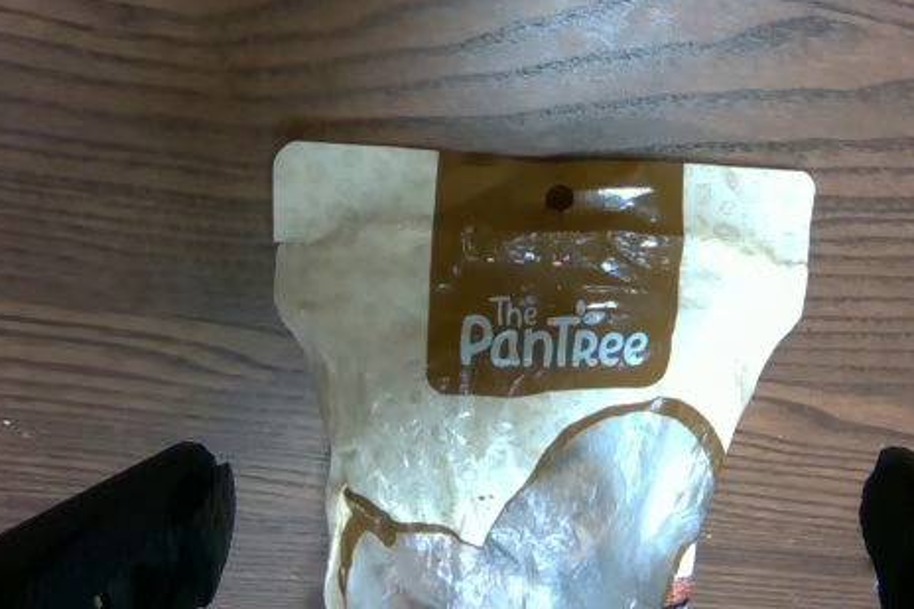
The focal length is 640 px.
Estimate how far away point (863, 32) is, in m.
0.186
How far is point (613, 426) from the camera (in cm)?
19.4
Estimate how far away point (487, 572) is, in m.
0.195
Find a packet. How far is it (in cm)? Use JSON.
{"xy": [538, 306], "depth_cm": 17.3}
